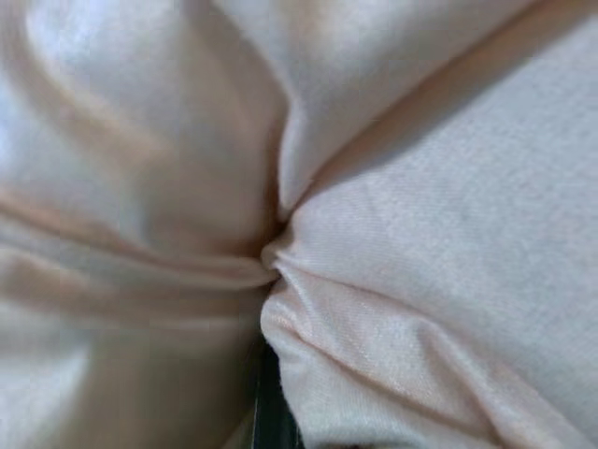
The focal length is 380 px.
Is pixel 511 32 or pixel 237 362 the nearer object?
pixel 511 32

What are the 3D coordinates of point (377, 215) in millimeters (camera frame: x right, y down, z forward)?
(12, -1, 58)

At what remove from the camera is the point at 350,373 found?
6.1cm

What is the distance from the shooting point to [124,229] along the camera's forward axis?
0.200 ft

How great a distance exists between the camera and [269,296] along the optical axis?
7.4cm

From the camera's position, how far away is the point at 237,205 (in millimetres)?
66

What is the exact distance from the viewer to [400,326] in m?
0.059

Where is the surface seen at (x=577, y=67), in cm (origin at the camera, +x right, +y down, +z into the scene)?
(3.7, -2.0, 5.1)

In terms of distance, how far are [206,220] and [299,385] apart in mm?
33

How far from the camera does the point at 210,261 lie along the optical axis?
69mm

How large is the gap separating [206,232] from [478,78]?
1.97 inches

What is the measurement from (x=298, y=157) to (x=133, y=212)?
0.028 meters

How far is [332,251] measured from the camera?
0.064 m

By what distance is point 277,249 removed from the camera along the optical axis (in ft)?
0.236

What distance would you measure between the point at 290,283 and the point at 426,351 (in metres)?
0.026

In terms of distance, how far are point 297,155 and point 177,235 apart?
0.080ft

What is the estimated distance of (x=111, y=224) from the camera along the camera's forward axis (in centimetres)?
6.2

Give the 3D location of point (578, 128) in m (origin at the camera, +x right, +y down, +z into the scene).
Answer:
(0.038, -0.012, 0.051)
